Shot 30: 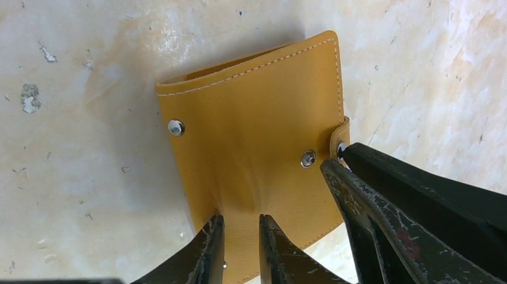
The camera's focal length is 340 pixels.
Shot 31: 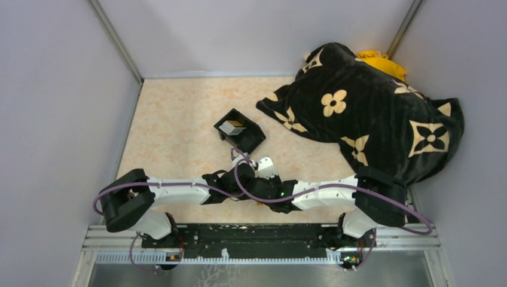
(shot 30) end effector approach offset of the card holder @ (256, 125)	24 mm
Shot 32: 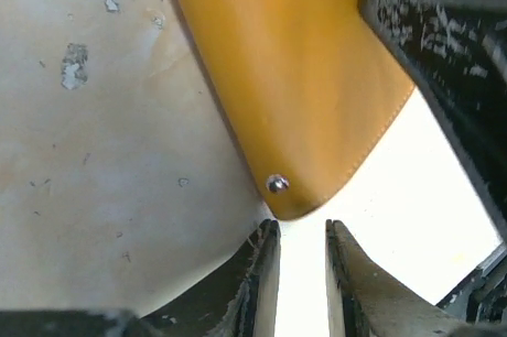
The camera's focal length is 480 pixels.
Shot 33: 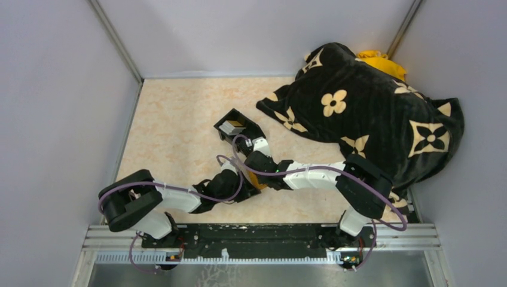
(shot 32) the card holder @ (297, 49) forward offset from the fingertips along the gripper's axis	16 mm
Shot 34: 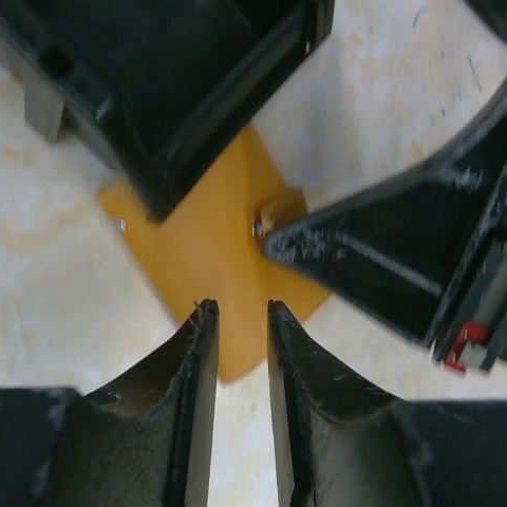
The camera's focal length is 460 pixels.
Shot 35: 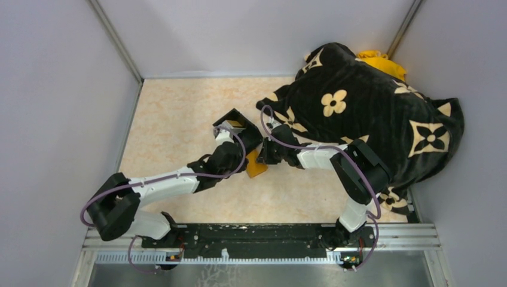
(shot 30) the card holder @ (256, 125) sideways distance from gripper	6 mm to the right
